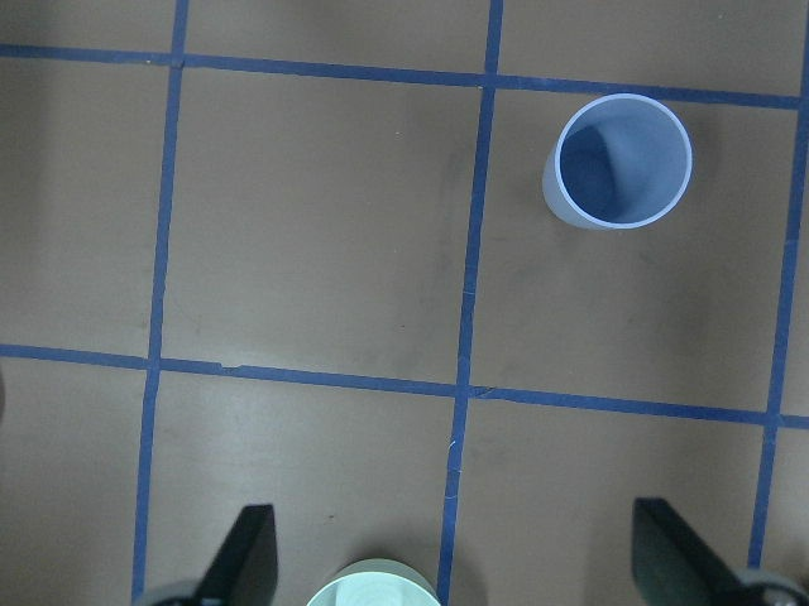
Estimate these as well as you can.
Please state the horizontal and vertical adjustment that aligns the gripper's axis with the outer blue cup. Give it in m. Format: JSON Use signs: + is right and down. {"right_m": 0.141, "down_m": -0.136}
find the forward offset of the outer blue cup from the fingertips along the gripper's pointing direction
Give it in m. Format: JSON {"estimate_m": 0.274}
